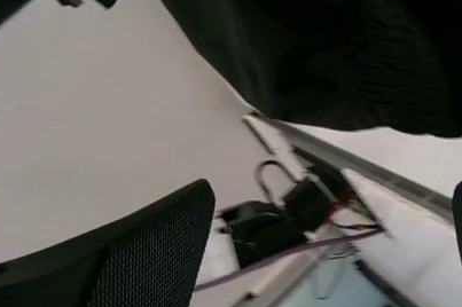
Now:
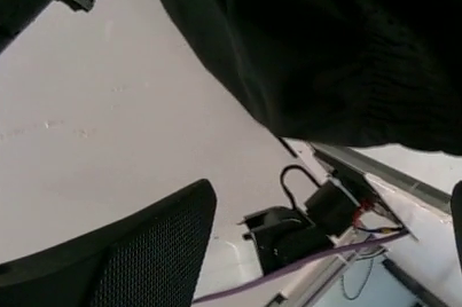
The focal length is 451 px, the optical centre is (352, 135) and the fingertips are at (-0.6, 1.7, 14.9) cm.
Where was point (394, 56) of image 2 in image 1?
[389, 40]
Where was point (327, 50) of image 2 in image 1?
[324, 33]
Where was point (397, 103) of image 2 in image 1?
[388, 86]
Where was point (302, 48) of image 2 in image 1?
[300, 29]
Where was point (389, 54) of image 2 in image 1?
[383, 38]
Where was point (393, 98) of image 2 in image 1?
[384, 81]
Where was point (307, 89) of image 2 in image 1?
[301, 71]
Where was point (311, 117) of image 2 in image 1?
[302, 99]
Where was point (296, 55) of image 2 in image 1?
[294, 35]
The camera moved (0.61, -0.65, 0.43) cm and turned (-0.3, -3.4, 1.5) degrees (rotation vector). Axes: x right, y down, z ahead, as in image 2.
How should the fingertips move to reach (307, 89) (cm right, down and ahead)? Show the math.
Same point in image 1: (301, 71)
Lens distortion: small
With the camera's turn undone = (301, 71) rotated by (0.3, 3.4, -1.5) degrees = (326, 70)
Parallax in x = 326 − 307 = 19 px
Pixels from centre = 326 − 352 = -26 px
Depth = (focal length × move right − pixels from centre × move ahead) ÷ parallax = (451 × 0.61 − (-26) × 0.43) ÷ 19 = (275.11 − (-11.18)) ÷ 19 = 286.29 ÷ 19 = 15.1 cm
Right of the camera = (x − centre x) × depth ÷ focal length = (307 − 352) × 15.1 ÷ 451 = -1.5 cm
Down from the camera = (y − centre y) × depth ÷ focal length = (89 − 135) × 15.1 ÷ 451 = -1.5 cm
Offset = (right, down, depth) − fingertips = (-1.5, -1.5, 15.1) − (-0.6, 1.7, 14.9) = (-0.9, -3.2, 0.2) cm
Would closing now pinch that exact spot? no
